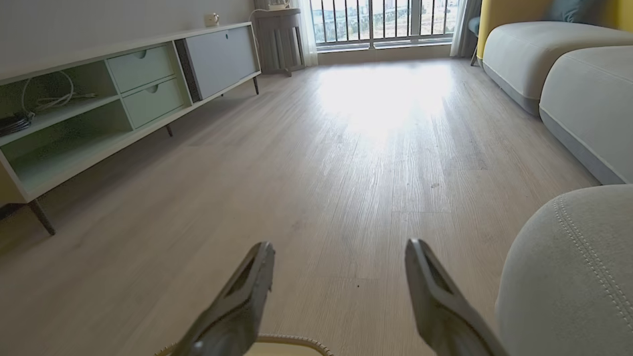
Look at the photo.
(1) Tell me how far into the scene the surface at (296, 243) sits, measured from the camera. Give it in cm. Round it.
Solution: 93
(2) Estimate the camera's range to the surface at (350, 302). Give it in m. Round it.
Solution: 0.72
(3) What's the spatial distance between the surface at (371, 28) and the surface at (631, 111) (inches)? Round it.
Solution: 115
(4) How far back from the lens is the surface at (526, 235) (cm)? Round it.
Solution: 43
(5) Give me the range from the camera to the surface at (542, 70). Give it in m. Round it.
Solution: 1.37
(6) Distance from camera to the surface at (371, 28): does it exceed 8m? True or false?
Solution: false
